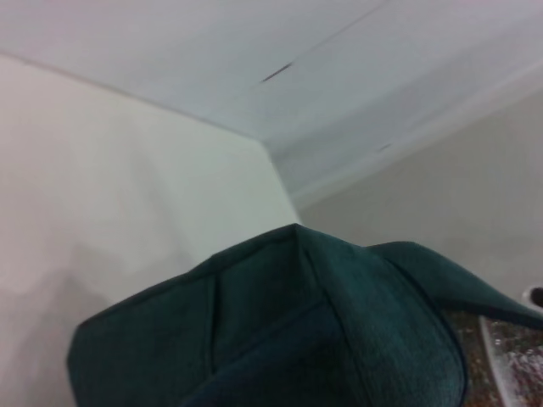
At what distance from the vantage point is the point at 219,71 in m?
0.59

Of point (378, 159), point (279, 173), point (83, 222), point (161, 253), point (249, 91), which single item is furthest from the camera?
point (378, 159)

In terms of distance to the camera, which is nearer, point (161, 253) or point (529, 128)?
point (161, 253)

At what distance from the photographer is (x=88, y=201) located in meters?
0.43

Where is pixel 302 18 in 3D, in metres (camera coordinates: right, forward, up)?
(0.038, 0.551, 0.200)

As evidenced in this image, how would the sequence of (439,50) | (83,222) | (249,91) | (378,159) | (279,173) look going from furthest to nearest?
(378,159) → (279,173) → (439,50) → (249,91) → (83,222)

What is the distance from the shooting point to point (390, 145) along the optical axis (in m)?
1.31

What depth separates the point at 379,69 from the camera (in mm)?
786

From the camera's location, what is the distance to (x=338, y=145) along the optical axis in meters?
1.11

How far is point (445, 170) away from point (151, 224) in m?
1.22

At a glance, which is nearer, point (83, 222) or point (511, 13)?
point (83, 222)

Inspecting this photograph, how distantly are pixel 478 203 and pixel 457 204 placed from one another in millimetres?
57

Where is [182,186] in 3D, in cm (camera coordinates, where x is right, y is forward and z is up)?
(-9.4, 58.2, 2.2)

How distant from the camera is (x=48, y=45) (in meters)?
0.43

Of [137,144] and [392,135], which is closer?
[137,144]

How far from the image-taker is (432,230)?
61.14 inches

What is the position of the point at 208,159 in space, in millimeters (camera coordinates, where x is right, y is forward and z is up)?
(-76, 676, 61)

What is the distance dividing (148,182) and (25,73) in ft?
0.49

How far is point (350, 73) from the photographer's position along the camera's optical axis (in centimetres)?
75.6

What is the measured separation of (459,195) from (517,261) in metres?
0.25

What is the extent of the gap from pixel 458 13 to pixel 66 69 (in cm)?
51.1

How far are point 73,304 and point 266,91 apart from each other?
1.402 feet

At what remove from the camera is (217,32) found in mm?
515
